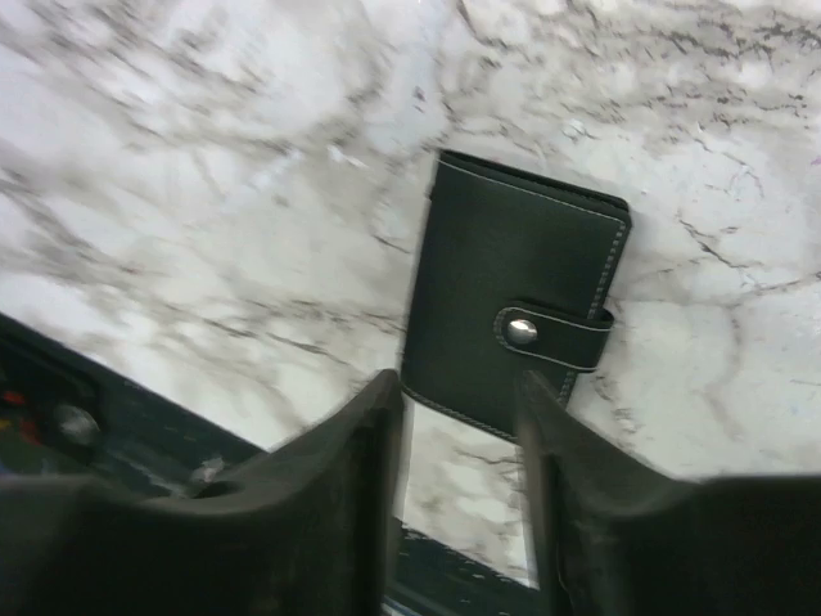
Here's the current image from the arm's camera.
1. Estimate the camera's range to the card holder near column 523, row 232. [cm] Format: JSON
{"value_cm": 20.1}
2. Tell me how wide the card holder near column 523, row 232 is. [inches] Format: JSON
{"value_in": 3.1}
